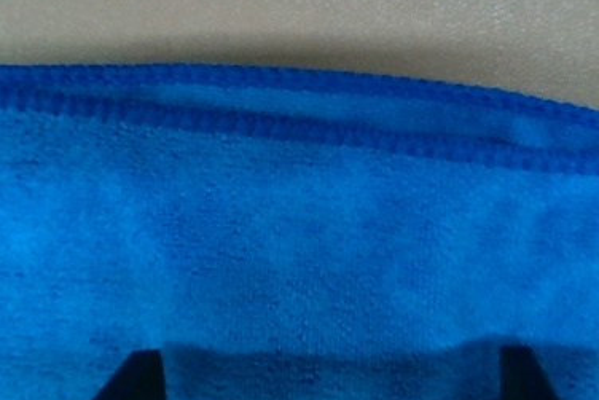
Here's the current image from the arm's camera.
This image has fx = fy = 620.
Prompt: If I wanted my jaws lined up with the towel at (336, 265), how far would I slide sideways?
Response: Right 0.2 cm.

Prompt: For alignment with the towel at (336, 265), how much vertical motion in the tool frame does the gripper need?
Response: Up 3.1 cm.

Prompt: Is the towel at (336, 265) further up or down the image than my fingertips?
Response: Up.

